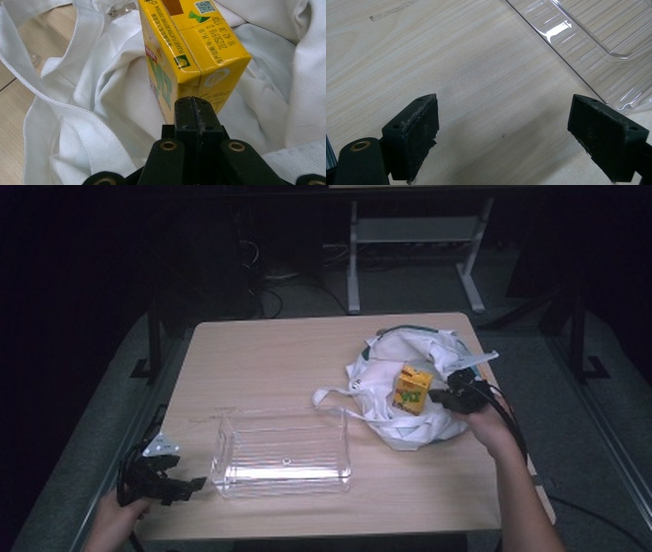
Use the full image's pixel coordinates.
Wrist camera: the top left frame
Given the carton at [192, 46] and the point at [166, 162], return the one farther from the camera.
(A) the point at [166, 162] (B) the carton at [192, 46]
(B)
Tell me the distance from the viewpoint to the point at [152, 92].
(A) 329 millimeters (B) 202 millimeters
(B)
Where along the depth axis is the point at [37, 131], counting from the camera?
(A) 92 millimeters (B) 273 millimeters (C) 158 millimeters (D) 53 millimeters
(C)
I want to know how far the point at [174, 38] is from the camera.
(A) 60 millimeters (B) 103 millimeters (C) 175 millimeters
(B)
